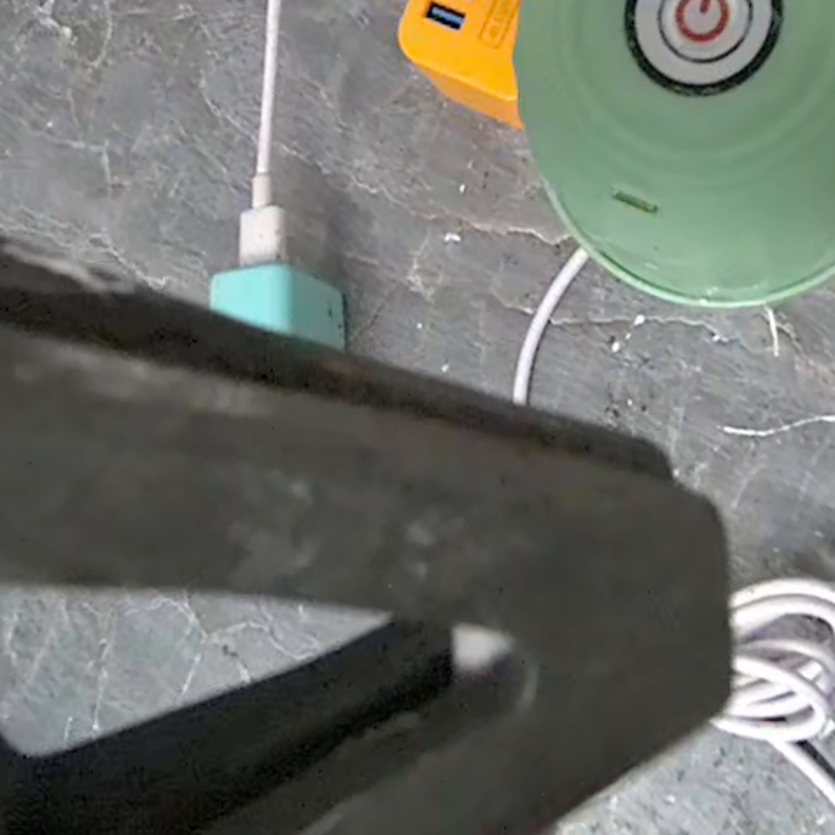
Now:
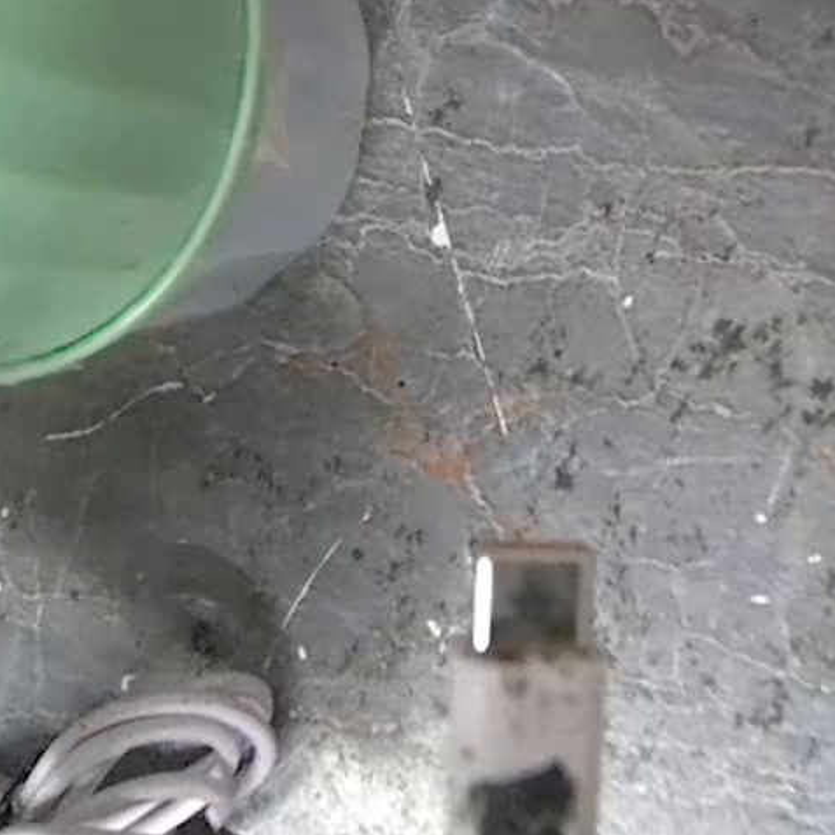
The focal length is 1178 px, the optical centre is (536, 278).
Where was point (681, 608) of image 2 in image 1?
out of view
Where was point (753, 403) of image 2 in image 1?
out of view
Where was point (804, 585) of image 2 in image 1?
out of view
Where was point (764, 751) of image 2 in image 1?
out of view
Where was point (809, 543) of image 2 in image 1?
out of view
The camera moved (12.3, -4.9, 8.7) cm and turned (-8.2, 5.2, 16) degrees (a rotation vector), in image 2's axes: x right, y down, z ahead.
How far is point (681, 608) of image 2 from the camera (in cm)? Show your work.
In image 1: out of view, so can't triangulate
Estimated depth ≈ 20.6 cm
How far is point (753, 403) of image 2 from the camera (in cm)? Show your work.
In image 1: out of view, so can't triangulate
Estimated depth ≈ 20.2 cm
